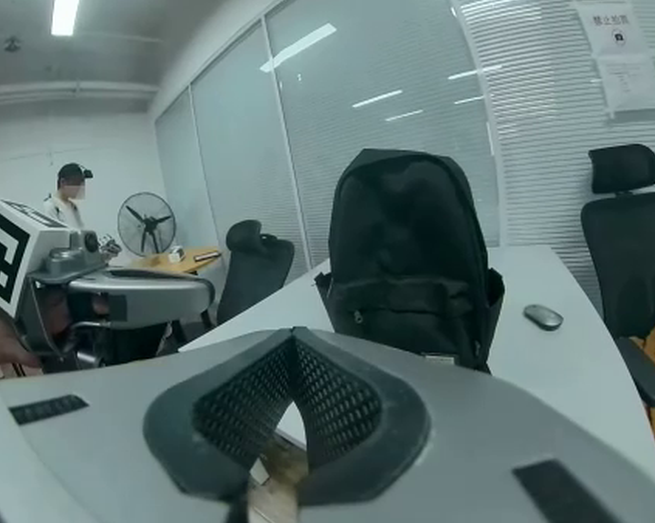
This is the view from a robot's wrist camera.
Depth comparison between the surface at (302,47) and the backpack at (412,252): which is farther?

The surface at (302,47).

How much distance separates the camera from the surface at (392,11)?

Roughly 702mm.

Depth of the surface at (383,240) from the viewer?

Roughly 412mm.

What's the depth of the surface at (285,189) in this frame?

Roughly 1400mm.

